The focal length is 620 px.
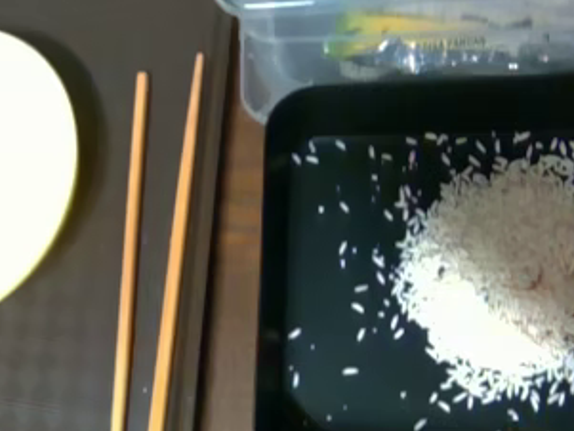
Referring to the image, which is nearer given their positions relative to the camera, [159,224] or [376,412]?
[376,412]

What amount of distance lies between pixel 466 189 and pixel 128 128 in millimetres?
186

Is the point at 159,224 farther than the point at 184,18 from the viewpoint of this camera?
No

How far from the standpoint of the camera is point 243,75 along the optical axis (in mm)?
352

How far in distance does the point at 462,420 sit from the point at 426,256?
0.258 feet

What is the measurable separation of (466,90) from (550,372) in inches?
5.36

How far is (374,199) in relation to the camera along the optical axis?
33.3cm

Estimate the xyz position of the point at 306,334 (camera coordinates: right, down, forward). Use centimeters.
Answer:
(0.9, 6.0, 31.4)

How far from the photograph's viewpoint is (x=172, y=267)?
0.324 m

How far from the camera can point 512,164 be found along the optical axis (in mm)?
333

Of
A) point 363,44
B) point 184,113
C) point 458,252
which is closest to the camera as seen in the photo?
point 363,44

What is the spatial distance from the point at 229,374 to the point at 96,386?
0.072 m

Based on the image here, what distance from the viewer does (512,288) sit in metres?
0.313

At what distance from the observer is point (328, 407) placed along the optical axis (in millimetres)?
303

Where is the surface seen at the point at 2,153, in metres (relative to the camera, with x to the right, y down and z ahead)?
(-0.173, -0.039, 0.358)

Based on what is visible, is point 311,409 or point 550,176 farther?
point 550,176

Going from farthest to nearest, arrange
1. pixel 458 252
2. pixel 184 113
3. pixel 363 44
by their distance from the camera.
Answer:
pixel 184 113 → pixel 458 252 → pixel 363 44

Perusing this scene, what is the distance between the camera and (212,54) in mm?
366

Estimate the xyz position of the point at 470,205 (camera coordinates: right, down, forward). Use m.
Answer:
(0.089, -0.005, 0.328)

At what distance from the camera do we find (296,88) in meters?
0.329

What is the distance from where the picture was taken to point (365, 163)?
0.339m

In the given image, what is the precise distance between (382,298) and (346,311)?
19mm

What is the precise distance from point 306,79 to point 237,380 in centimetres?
15.5
